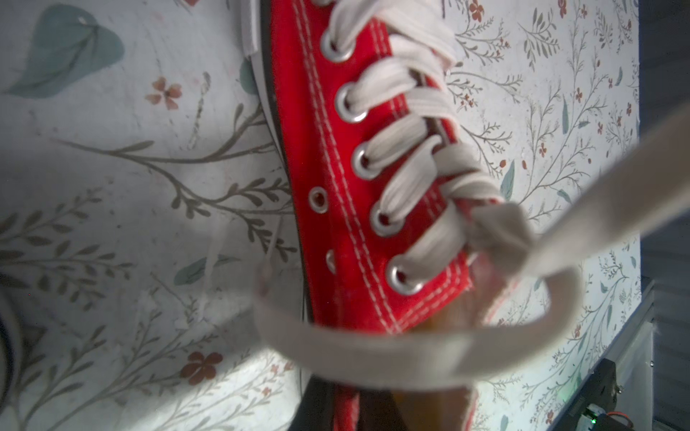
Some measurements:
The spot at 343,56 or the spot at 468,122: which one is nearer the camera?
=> the spot at 343,56
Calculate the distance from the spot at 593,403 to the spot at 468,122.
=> 36.9 centimeters
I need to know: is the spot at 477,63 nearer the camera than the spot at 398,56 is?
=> nope
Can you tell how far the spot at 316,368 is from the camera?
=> 7.3 centimeters
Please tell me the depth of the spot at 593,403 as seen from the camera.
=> 29.2 centimeters
